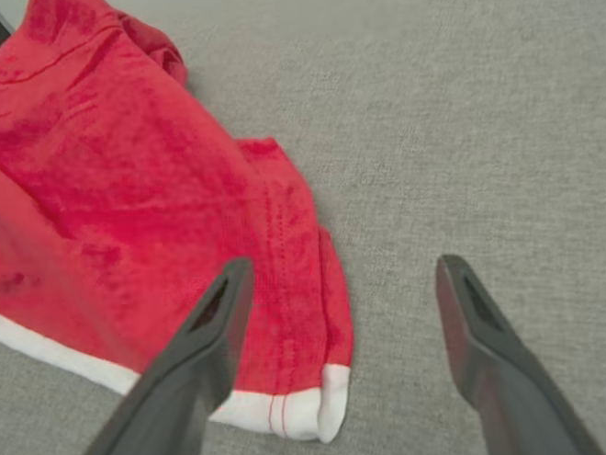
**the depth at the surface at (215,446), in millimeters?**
146 mm

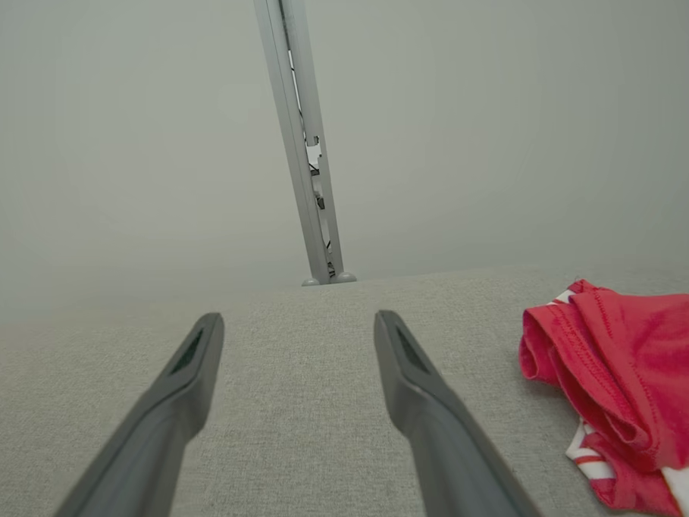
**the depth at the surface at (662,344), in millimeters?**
226 mm

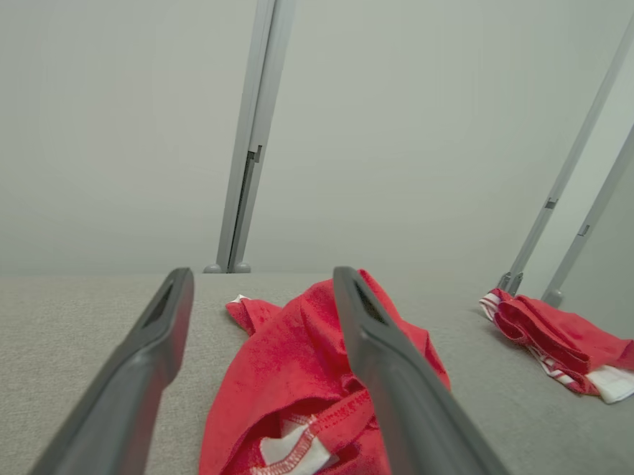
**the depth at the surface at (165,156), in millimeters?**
598 mm

